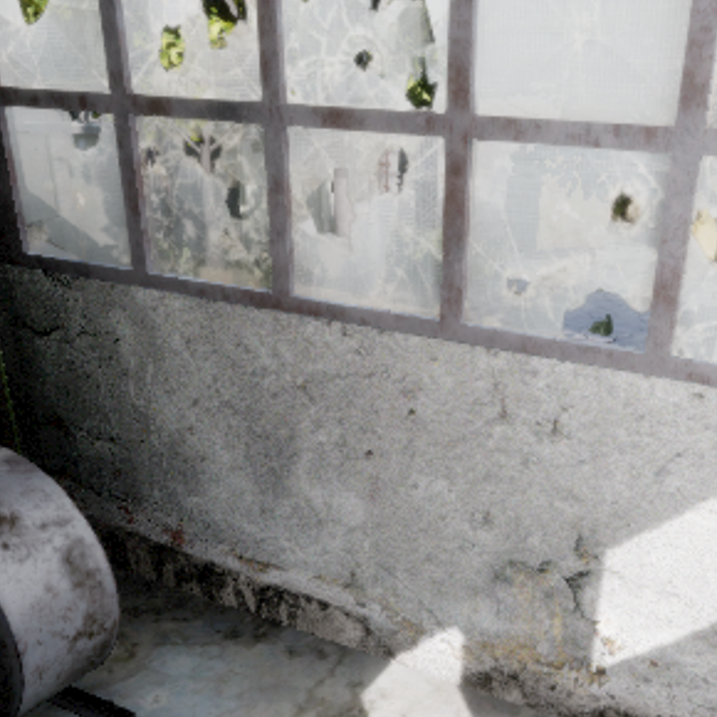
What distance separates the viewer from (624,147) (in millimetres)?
4215

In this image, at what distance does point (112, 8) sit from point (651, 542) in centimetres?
491

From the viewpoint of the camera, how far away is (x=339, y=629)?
6.15m

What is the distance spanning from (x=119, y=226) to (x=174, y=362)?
552 inches

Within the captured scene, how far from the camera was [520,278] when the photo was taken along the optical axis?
23074 millimetres

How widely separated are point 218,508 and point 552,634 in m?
2.90

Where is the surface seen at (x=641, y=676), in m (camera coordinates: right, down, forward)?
(1.86, 2.09, 4.74)

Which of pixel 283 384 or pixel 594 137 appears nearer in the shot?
pixel 594 137

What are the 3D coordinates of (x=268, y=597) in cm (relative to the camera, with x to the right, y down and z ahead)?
(-71, 198, 650)

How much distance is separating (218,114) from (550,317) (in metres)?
13.6

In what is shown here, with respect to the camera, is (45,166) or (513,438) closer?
(513,438)

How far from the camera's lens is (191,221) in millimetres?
23810

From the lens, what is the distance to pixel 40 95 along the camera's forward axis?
654 cm

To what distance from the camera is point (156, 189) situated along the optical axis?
25437 mm

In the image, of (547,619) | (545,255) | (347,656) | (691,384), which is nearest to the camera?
(691,384)

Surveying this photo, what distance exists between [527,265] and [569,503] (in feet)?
69.7

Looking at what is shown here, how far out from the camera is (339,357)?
553 cm

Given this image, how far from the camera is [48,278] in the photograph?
6953mm

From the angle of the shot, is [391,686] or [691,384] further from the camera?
[391,686]

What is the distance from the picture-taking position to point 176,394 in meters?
6.49

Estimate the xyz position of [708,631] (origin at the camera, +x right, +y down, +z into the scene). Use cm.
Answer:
(216, 168, 441)

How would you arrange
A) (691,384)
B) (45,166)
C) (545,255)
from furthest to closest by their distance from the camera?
(545,255) → (45,166) → (691,384)

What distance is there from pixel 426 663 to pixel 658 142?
3.95 metres
